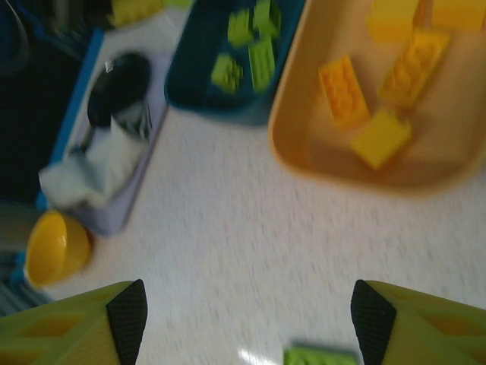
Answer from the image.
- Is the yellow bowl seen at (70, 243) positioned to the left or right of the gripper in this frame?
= left
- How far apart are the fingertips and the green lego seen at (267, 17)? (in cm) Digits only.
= 34.5
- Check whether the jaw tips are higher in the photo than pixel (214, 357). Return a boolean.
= True
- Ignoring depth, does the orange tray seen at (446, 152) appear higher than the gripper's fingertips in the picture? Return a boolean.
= True
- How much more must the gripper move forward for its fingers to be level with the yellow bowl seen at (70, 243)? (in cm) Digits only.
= 27.6
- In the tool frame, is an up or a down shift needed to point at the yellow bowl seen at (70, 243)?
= down
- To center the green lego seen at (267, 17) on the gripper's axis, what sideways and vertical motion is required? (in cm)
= right by 2.5; up by 9.6
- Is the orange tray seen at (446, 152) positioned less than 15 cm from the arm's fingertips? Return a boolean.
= False
